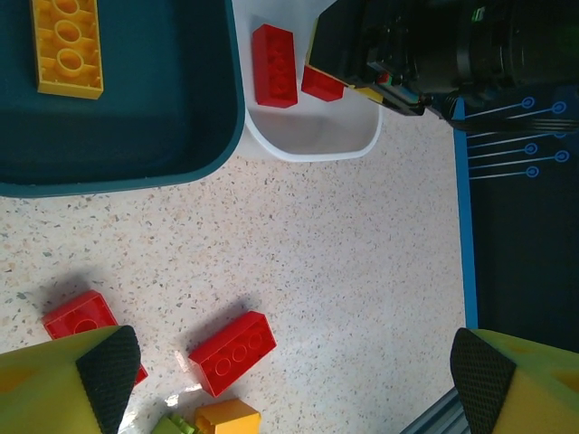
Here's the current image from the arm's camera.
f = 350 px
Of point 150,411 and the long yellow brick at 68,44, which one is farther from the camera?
Point 150,411

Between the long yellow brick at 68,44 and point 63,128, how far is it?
49 mm

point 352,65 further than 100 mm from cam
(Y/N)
Y

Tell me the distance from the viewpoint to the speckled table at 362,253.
408 mm

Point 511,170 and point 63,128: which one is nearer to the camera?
Point 63,128

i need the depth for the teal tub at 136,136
242 mm

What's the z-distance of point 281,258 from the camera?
329 mm

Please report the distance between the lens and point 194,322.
271 mm

